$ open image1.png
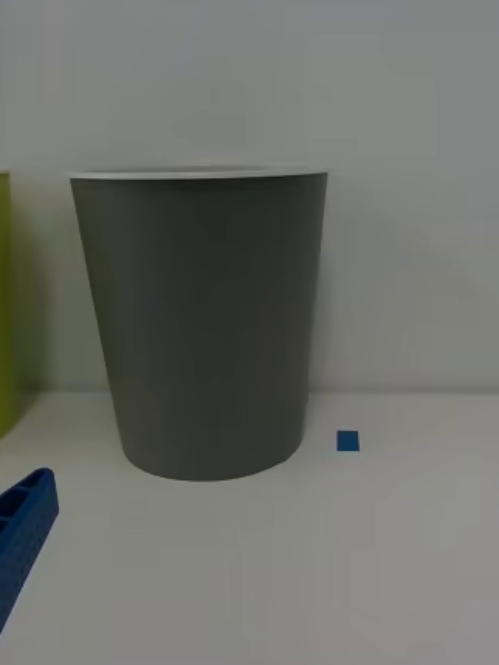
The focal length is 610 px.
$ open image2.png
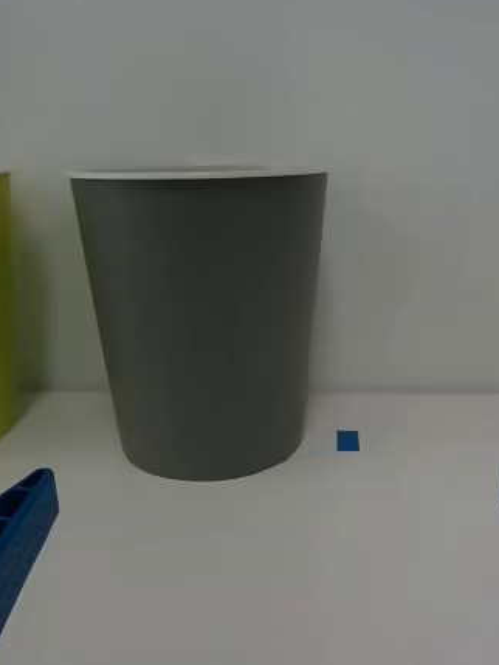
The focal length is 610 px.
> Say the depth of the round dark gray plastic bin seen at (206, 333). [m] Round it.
0.42
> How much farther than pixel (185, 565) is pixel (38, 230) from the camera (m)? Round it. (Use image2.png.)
0.22
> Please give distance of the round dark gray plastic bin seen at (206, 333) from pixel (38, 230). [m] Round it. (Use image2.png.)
0.27
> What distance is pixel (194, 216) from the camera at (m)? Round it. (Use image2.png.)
0.38
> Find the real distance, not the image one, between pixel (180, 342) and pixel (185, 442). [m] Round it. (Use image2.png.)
0.08
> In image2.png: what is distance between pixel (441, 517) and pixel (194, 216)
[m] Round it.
0.26
